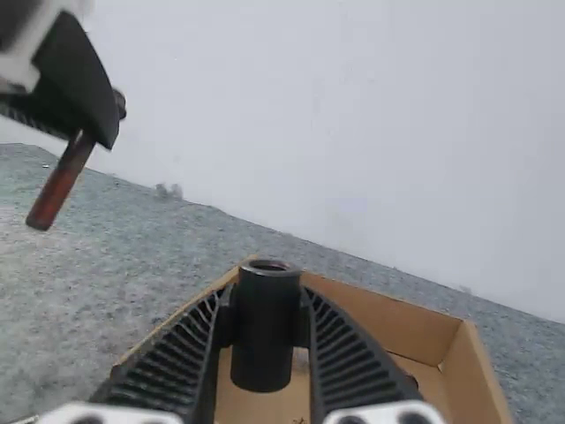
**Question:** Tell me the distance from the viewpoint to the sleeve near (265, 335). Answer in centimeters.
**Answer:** 11.5 centimeters

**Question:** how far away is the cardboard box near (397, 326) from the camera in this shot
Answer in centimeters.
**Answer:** 27.6 centimeters

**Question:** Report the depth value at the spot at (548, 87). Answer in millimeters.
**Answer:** 335 millimeters

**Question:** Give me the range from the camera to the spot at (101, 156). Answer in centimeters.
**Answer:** 57.0 centimeters

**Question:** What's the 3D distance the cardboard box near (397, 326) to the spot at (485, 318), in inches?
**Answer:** 5.3 inches

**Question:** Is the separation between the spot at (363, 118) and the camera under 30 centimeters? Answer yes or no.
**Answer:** no

